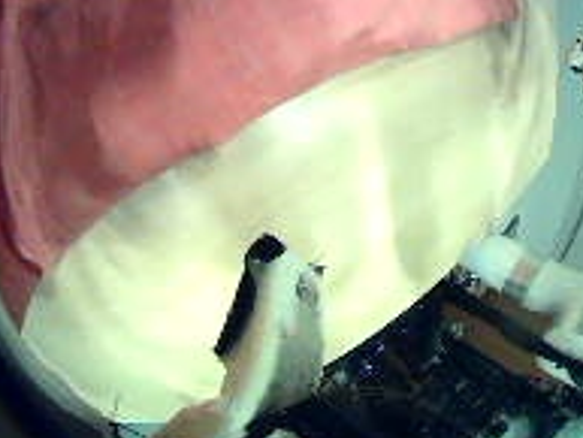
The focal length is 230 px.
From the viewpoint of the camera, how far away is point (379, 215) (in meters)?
0.197

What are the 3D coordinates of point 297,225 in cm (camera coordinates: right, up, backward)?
(0.4, -0.5, -17.5)

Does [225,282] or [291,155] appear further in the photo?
[225,282]

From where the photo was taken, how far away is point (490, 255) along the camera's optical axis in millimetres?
310

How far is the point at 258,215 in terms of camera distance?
16.2 cm

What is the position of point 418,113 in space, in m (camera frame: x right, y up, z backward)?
(0.102, 0.084, -0.153)

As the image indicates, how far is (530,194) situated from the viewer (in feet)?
2.563

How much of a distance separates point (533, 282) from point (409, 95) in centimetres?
36.7

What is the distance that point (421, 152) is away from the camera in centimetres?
17.6

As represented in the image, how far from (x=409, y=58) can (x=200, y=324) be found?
0.918 feet

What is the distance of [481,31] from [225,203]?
0.287m

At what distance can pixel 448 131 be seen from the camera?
17.4cm

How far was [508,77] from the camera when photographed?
161 millimetres

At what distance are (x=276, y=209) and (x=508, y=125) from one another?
1.089 ft

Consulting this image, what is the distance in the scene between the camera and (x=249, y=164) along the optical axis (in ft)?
0.462

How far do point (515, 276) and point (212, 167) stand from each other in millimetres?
443

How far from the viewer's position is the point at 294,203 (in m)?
0.164

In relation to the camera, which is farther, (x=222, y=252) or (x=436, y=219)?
(x=436, y=219)

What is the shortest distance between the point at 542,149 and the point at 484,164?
315 millimetres

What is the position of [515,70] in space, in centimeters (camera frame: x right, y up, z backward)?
(29.1, 18.0, -15.9)

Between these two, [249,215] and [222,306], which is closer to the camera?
[249,215]
